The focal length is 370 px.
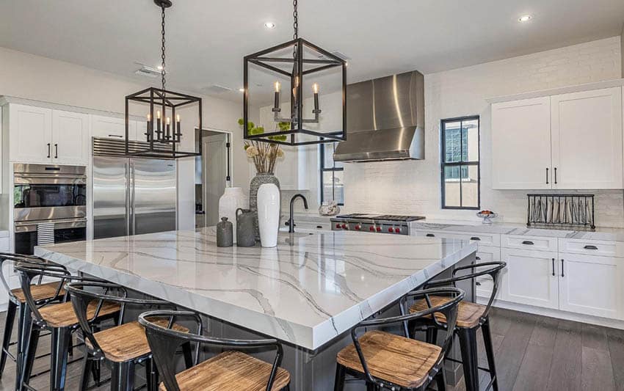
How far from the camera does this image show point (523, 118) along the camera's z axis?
13.0 ft

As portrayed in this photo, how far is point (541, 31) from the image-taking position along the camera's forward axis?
3648 mm

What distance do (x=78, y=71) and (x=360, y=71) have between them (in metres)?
3.61

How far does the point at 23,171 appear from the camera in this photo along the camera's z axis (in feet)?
13.2

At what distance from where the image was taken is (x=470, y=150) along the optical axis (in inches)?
188

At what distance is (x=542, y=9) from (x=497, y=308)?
294 cm

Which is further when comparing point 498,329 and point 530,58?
point 530,58

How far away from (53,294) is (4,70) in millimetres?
3240

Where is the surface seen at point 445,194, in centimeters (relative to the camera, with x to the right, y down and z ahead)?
(180, -1, 498)

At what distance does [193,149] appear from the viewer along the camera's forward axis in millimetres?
6047

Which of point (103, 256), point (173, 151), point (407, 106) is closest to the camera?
point (103, 256)

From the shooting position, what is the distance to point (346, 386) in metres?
1.71

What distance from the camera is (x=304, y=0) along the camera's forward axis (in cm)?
307

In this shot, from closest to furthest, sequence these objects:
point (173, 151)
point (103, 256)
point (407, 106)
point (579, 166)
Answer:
1. point (103, 256)
2. point (173, 151)
3. point (579, 166)
4. point (407, 106)

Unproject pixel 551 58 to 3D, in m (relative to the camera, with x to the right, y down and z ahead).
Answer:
(2.70, -1.55, 4.16)

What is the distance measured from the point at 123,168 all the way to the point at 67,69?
137 centimetres

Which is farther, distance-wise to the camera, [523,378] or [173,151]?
[173,151]

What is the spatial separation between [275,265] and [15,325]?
3.26 meters

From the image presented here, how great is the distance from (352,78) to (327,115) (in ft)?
3.27

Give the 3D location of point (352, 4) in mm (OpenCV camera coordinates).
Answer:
(342, -1631, 3154)

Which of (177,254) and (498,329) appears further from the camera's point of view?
(498,329)

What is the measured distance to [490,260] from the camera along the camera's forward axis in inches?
155

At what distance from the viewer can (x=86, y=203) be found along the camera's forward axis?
451 cm
